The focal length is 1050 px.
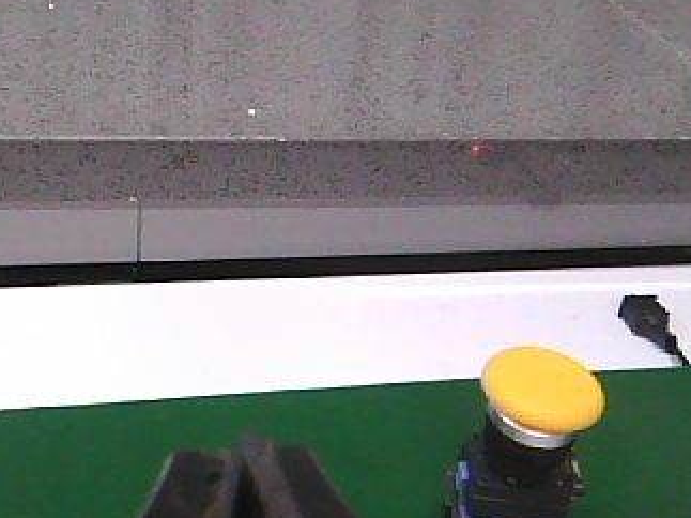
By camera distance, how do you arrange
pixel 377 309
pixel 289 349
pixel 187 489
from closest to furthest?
pixel 187 489 → pixel 289 349 → pixel 377 309

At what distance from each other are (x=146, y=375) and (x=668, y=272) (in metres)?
0.350

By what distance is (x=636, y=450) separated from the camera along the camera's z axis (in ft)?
1.437

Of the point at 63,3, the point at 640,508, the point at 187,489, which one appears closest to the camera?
the point at 187,489

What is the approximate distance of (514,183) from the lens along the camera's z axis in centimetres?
62.8

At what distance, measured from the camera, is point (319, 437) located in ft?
1.371

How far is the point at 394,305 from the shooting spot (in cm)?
62.7

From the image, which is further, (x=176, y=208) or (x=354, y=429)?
(x=176, y=208)

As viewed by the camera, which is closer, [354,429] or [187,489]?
[187,489]

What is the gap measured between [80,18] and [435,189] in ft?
0.856

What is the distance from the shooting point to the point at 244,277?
2.074 feet

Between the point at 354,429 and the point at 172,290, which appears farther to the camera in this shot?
the point at 172,290

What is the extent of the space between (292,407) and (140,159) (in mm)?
194

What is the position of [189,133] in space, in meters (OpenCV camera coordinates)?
(-0.084, -0.068, 0.565)

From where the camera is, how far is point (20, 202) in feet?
1.828

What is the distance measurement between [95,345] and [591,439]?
0.852ft

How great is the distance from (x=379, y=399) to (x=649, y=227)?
0.985 feet

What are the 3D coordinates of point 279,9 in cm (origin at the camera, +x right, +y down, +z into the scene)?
(-4.7, -17.4, 74.1)

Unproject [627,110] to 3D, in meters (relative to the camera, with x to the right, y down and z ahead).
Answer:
(0.169, -0.089, 0.663)

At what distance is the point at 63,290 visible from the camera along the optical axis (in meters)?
0.590

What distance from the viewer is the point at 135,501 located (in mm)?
374

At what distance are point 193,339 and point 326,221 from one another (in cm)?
11.1

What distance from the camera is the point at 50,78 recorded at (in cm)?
60.0
